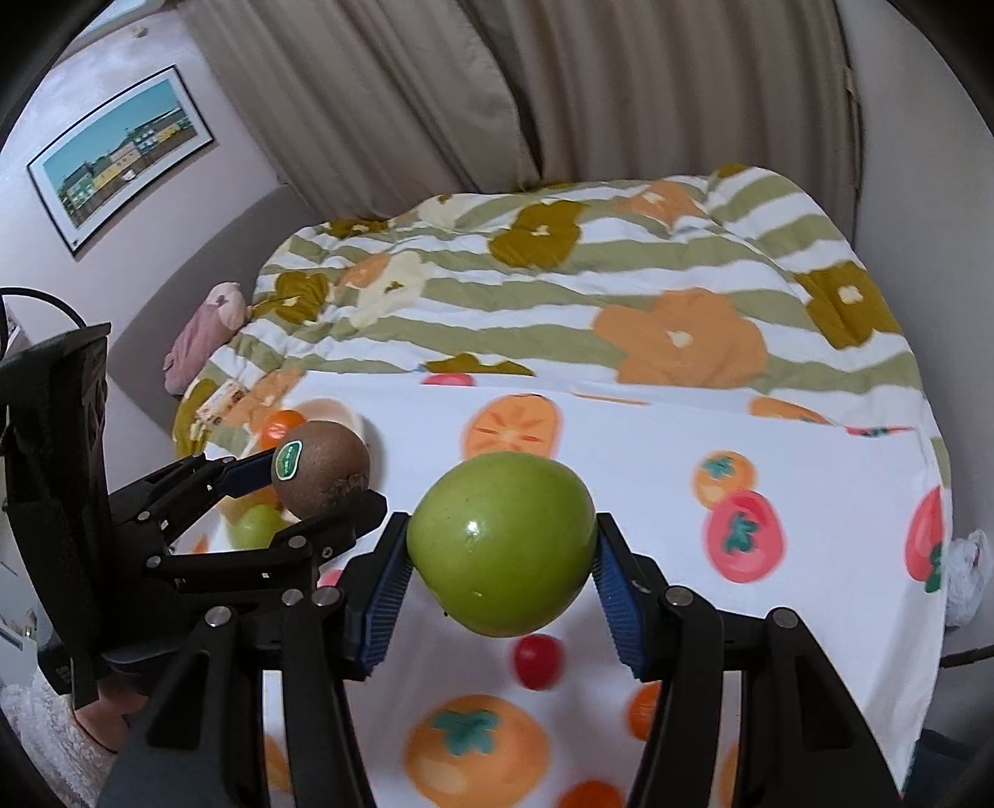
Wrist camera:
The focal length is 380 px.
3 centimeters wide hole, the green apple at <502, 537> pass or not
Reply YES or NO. NO.
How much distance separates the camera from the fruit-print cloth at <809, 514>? 188 millimeters.
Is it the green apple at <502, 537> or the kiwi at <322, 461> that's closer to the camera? The green apple.
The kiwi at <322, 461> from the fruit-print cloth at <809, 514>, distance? 291 millimeters.
